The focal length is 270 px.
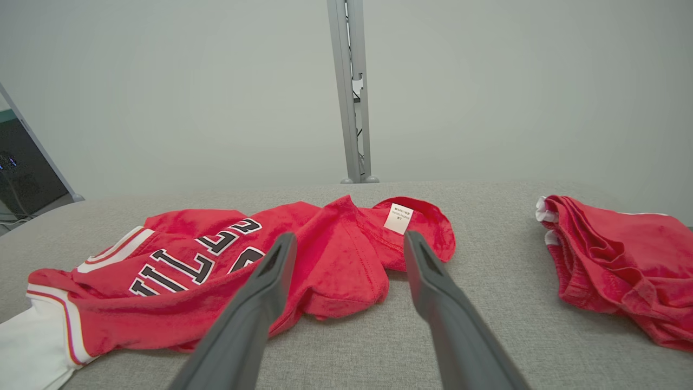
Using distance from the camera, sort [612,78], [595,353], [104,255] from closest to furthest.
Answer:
[595,353]
[104,255]
[612,78]

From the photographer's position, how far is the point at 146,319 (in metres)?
0.211

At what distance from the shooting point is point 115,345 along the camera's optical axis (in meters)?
0.211

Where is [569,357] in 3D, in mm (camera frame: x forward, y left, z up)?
(186, -162, -103)

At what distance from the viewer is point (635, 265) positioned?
18.1 cm

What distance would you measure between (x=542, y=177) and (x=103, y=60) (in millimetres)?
1172

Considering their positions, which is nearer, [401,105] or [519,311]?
[519,311]

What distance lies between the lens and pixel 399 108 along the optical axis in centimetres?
64.8

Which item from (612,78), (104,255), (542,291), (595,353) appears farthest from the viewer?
(612,78)

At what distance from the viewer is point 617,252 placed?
0.192 meters

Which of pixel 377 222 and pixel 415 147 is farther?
pixel 415 147

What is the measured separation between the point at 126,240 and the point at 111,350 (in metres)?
0.107

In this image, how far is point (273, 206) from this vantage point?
0.406 metres

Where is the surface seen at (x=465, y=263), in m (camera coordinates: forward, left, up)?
(0.268, -0.120, -0.048)

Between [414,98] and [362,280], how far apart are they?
0.544 m

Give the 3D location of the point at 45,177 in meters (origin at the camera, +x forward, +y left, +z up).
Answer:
(1.392, 1.643, 0.210)

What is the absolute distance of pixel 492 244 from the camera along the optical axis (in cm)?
28.9

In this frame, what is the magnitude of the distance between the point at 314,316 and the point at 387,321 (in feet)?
0.206

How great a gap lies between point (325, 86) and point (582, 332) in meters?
0.636

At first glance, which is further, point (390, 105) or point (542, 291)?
point (390, 105)

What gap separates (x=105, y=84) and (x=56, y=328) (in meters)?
0.741

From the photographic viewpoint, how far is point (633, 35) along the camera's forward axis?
50.3 centimetres

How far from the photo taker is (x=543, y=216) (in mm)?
262
